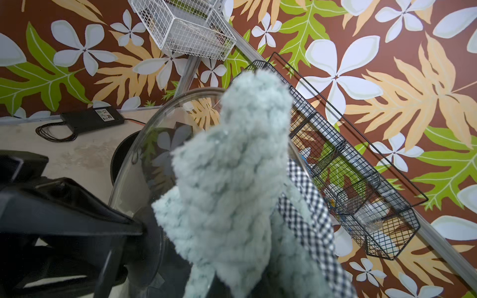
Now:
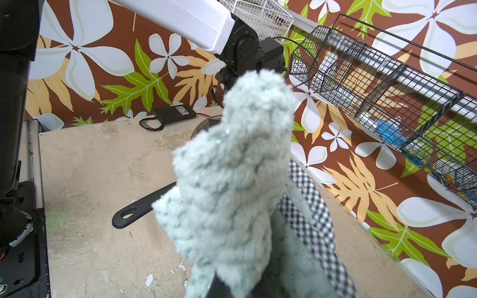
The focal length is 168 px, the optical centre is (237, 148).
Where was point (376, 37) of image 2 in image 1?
[299, 80]
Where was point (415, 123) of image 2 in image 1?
[319, 155]
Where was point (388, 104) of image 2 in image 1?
[304, 136]
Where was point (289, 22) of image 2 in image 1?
[232, 43]
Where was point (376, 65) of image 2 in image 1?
[297, 104]
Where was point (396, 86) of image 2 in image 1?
[310, 124]
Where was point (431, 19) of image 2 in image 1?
[334, 79]
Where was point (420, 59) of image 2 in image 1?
[325, 108]
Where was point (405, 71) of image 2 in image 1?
[315, 115]
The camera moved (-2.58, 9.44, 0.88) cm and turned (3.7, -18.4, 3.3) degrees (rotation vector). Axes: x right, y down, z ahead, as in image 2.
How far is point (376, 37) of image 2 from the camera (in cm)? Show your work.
In image 1: (299, 80)
Lens distortion: small, but non-square pixels can throw off triangulation
Depth: about 44.9 cm
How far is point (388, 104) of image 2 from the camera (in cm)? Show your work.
In image 1: (304, 136)
Lens distortion: small
With the camera's turn undone = (304, 136) rotated by (-3.7, 18.4, -3.3) degrees = (377, 139)
Parallax in y = 139 - 104 = 35 px
Pixels from centre = 139 - 148 = -9 px
Depth = (focal length * move down - pixels from centre * move ahead) / parallax = (168 * 9.44 - (-9) * 0.88) / 35 = (1585.92 - (-7.92)) / 35 = 1593.84 / 35 = 45.5 cm
